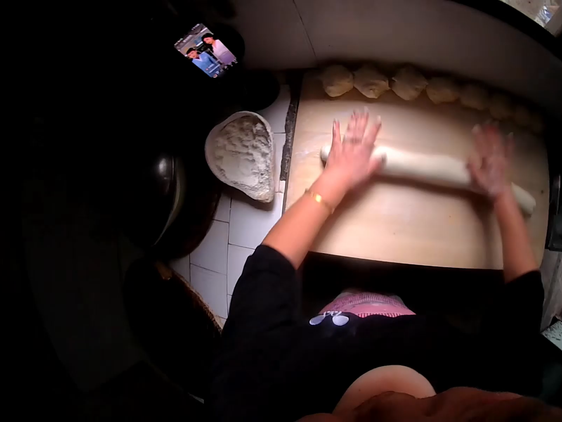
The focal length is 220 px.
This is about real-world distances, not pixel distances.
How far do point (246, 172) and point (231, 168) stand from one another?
0.128 feet

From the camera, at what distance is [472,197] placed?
0.344 metres

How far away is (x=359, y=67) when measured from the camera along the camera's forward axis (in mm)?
420

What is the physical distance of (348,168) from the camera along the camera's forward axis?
1.244ft

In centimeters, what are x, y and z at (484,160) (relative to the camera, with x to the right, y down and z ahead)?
(39.4, -10.2, 27.4)

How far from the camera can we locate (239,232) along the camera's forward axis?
1.868ft

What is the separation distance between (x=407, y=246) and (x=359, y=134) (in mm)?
269

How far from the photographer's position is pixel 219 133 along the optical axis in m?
0.486

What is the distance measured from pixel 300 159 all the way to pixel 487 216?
0.485 metres

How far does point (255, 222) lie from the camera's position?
0.551 m

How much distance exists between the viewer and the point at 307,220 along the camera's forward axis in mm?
355

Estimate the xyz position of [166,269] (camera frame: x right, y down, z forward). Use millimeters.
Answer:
(-379, 187, 620)

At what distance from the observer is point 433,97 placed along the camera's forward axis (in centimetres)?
37.0

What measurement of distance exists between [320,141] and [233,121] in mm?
209

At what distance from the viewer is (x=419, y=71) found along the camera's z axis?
1.177 ft

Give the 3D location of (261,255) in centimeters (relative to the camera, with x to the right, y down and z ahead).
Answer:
(-3.3, 7.4, 35.8)
